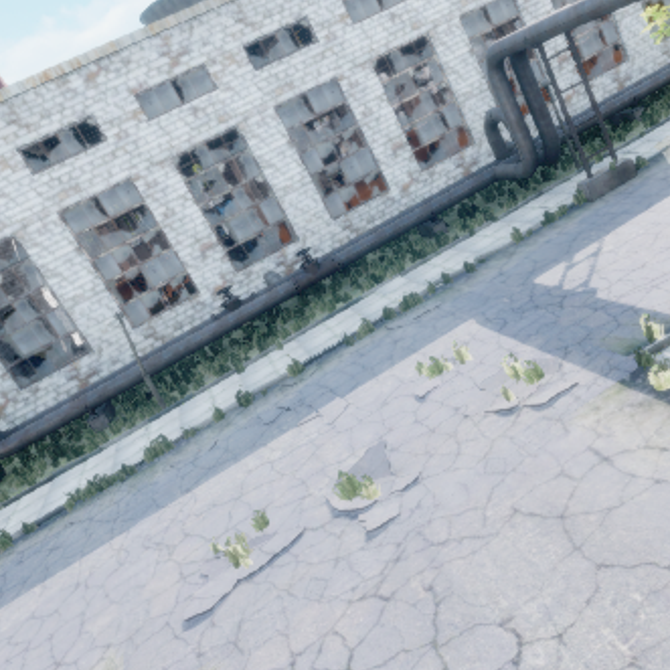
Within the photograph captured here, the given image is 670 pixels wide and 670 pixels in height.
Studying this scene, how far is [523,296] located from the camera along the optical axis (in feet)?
48.5

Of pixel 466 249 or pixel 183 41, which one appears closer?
pixel 466 249

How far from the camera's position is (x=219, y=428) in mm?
17070

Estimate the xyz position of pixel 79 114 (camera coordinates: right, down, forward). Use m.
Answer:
(-9.17, -8.15, 24.29)

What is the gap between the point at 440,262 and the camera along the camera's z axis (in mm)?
20689

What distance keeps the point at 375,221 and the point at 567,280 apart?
1420cm

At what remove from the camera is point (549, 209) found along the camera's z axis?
19949 millimetres

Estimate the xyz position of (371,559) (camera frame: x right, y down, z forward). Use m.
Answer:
(0.56, 3.10, 9.26)

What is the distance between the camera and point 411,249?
2277 centimetres

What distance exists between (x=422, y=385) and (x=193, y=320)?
50.8 feet

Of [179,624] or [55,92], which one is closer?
[179,624]

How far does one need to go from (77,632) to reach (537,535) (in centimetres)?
805

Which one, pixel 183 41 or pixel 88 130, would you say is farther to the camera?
pixel 88 130

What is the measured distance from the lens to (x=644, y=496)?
7562 millimetres

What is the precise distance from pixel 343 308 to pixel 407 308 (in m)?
3.72

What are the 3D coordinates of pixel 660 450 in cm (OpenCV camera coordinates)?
(423, 147, 808)

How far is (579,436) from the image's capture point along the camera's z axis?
9197mm

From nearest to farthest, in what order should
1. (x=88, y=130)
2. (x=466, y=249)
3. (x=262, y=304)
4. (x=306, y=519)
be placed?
(x=306, y=519) → (x=466, y=249) → (x=262, y=304) → (x=88, y=130)

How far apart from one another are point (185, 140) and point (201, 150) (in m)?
17.4

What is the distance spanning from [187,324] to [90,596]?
15.1 metres

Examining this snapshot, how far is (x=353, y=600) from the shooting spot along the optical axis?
28.6 feet

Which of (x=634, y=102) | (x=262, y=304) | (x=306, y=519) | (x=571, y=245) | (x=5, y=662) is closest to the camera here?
(x=306, y=519)

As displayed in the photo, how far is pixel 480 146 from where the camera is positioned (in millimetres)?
27942
